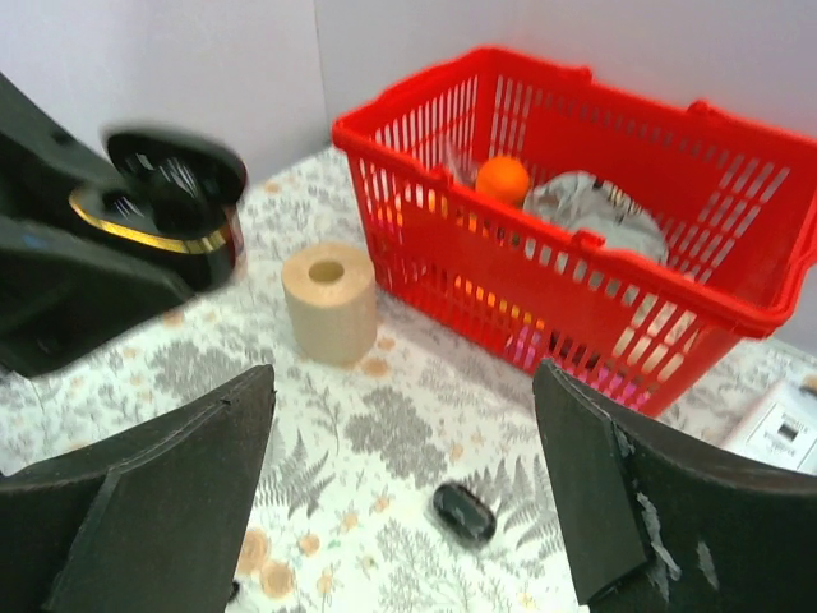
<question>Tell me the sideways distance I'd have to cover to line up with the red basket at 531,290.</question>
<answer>12.1 centimeters right</answer>
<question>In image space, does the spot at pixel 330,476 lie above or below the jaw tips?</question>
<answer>below</answer>
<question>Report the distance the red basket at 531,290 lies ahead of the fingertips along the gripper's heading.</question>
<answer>about 25.2 centimeters</answer>
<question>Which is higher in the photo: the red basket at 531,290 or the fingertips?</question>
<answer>the red basket at 531,290</answer>
